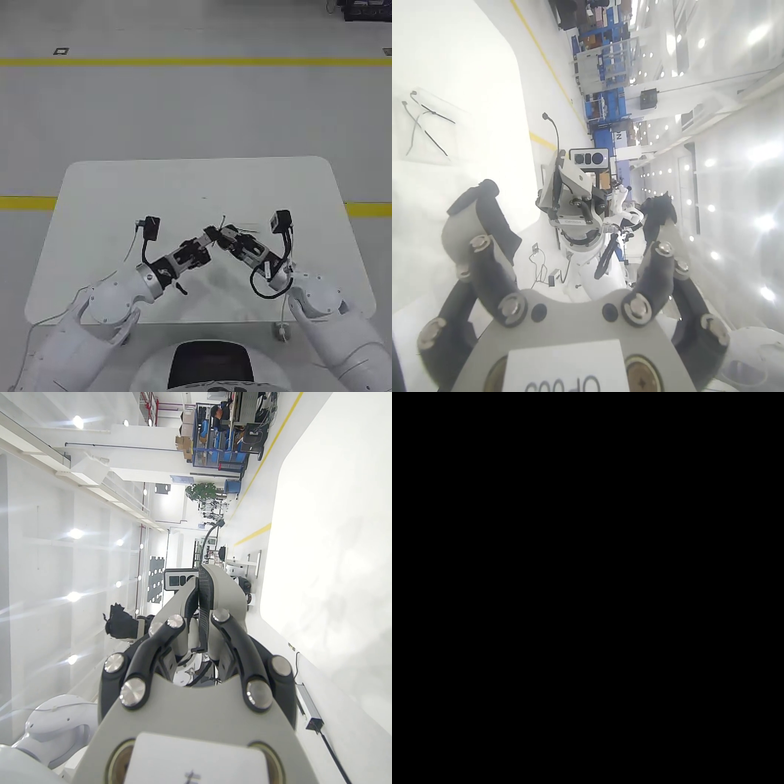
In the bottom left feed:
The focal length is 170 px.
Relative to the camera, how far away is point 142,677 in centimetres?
6.5

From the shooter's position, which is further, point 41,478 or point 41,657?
point 41,657

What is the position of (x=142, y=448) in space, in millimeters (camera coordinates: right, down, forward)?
(-1454, -3856, 4257)

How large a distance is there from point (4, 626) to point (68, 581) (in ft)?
5.069

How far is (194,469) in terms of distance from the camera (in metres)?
4.344

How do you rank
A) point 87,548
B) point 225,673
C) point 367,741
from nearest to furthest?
1. point 225,673
2. point 367,741
3. point 87,548

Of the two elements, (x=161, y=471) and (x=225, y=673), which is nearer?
(x=225, y=673)

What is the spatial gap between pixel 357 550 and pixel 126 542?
762.9 cm

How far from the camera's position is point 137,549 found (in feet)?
24.795

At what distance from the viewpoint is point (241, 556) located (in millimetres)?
3837

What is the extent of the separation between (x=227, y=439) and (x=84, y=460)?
11.587 ft

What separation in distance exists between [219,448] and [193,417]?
3.237ft

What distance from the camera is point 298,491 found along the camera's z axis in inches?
17.61

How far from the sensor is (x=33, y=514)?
3.794m

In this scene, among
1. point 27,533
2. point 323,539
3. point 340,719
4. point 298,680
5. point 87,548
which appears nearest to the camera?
point 323,539

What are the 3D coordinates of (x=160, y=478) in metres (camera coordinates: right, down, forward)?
(-1.076, -3.314, 4.711)

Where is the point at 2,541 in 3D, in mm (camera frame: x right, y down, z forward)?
(-3905, -958, 3311)

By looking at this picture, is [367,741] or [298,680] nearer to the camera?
[367,741]

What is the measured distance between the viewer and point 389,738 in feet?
2.504

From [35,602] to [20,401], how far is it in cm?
437.5

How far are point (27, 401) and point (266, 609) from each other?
6.341m

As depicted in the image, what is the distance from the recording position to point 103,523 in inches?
221.46

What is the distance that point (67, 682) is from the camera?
5.043 m
